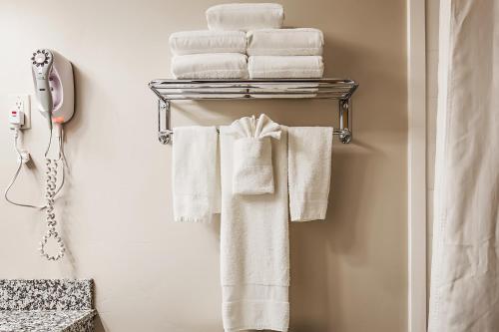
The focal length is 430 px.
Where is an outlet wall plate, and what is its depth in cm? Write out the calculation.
Location: (21, 107)
Opposite edges: (15, 95), (30, 127)
Size in the image = sqrt((30 - 15)^2 + (127 - 95)^2) = 35 px
Real size: about 11.7 cm
Distance from the camera = focal length * real size / size in the image = 430 * 11.7 / 35 = 143.7 cm
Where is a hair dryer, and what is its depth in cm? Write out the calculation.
Location: (59, 115)
Opposite edges: (53, 51), (53, 258)
Size in the image = 258 - 51 = 207 px
Real size: about 65.6 cm
Distance from the camera = focal length * real size / size in the image = 430 * 65.6 / 207 = 136.3 cm
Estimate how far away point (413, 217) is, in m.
1.369
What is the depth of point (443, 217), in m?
1.136
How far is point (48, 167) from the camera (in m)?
1.379
